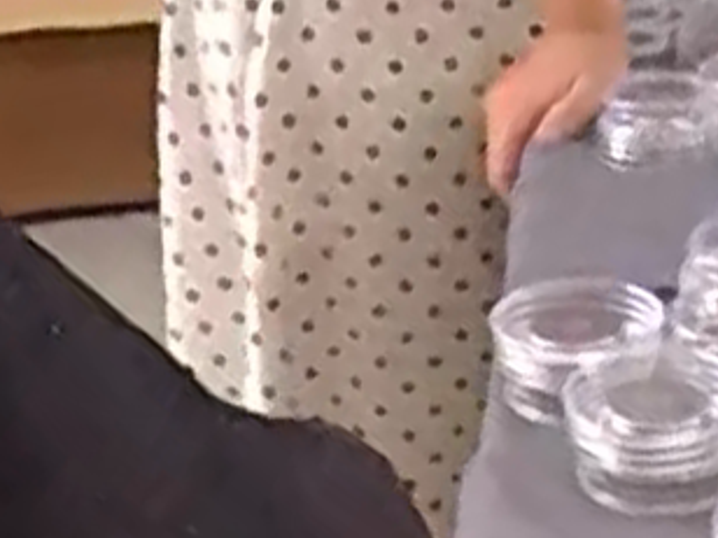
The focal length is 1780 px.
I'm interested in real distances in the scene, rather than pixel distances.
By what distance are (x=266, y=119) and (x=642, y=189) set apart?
266mm

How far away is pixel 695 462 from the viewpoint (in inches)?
23.31

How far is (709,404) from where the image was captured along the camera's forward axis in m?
0.605

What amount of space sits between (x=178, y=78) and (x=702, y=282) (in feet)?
1.535

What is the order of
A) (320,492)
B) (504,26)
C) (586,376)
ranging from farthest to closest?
1. (504,26)
2. (586,376)
3. (320,492)

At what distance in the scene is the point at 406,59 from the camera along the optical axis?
1036mm

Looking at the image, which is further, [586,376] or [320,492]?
[586,376]

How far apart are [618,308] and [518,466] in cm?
9.3

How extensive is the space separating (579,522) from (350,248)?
48.7 centimetres

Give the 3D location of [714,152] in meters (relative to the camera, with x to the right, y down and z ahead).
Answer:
(0.176, -0.058, 0.877)

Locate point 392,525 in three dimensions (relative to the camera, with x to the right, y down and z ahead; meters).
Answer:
(0.006, 0.047, 0.325)

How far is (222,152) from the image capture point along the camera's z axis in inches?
42.26

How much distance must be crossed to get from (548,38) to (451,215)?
0.139m

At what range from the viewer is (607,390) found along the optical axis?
2.063 feet

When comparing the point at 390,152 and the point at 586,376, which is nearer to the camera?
the point at 586,376

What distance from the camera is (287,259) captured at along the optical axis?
107.5 centimetres

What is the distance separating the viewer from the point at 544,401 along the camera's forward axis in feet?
2.146

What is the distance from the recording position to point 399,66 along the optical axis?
39.50 inches

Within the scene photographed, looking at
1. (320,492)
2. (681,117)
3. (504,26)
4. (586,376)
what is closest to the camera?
(320,492)

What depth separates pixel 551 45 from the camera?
96.0cm

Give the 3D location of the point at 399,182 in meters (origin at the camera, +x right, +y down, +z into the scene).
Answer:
(0.024, -0.050, 1.036)

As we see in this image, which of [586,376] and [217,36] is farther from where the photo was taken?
[217,36]

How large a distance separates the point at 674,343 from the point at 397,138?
15.71 inches
